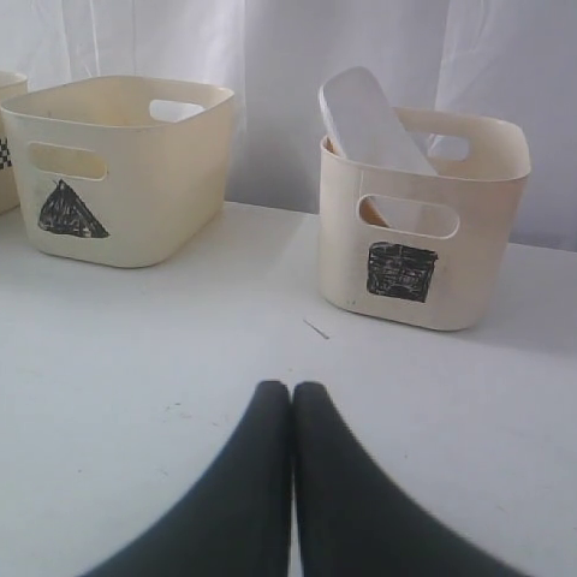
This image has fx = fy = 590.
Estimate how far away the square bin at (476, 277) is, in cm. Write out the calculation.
Physical span ~ 15.3 cm
Edges: (319, 205), (510, 229)
Span in the image = sqrt((510 - 319)**2 + (229 - 205)**2) = 193 px
Distance from the camera = focal length * physical span / span in the image = 590 * 15.3 / 193 = 46.8 cm
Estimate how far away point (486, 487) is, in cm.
36.9
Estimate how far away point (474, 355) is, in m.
0.502
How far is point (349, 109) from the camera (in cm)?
53.0
